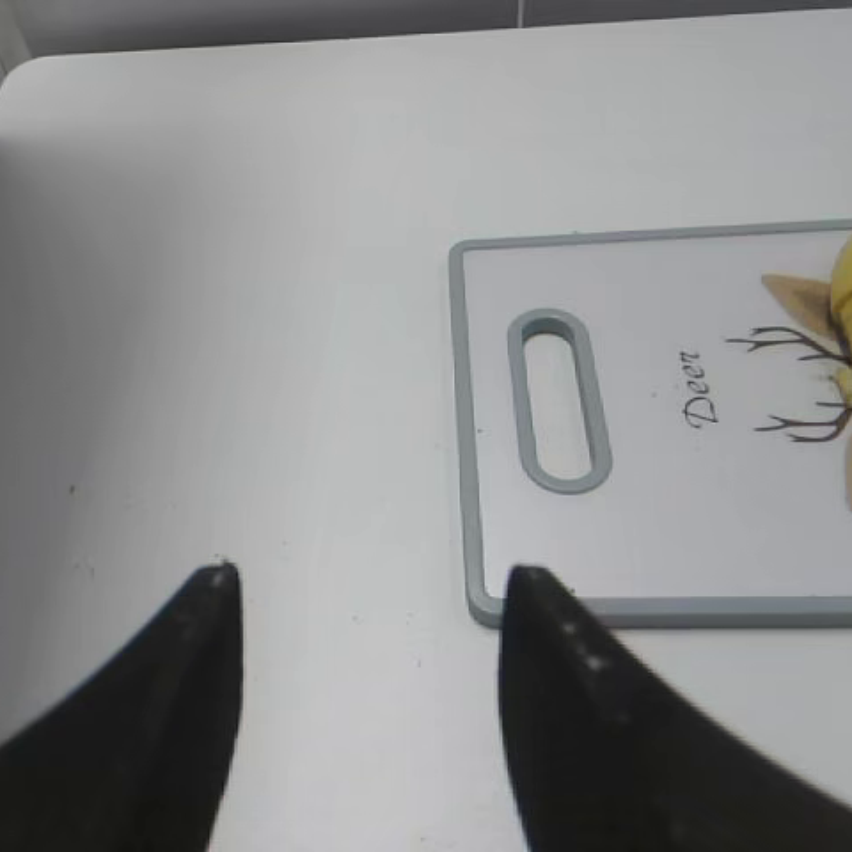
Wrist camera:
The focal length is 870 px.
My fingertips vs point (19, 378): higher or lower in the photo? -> In the photo, the fingertips appear lower than point (19, 378).
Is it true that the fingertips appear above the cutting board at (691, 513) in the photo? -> No.
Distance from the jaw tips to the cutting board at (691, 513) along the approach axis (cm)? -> About 22.6 cm, forward only.
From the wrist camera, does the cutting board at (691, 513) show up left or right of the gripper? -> Right, as far as I can tell.
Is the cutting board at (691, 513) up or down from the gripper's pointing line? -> Go down.
